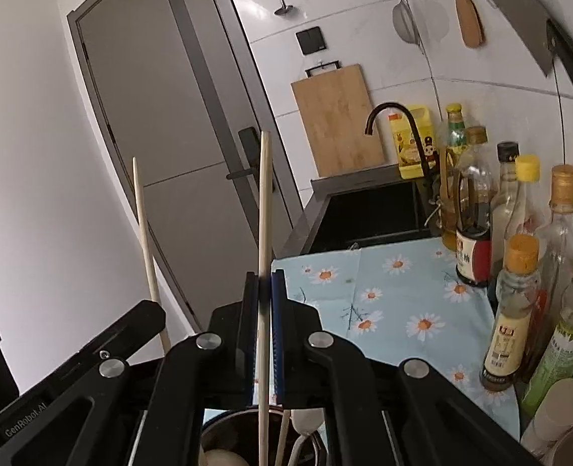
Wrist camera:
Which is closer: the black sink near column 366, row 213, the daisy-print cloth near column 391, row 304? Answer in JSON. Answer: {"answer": "daisy-print cloth"}
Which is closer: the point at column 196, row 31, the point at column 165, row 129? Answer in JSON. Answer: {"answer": "point at column 196, row 31"}
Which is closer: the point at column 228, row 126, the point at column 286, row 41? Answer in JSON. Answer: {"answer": "point at column 286, row 41"}
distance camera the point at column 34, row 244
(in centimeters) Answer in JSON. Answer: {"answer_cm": 102.3}
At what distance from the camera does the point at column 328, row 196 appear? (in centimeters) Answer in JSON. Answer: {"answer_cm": 108.3}
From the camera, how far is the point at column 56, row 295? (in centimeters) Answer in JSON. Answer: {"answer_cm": 109.9}
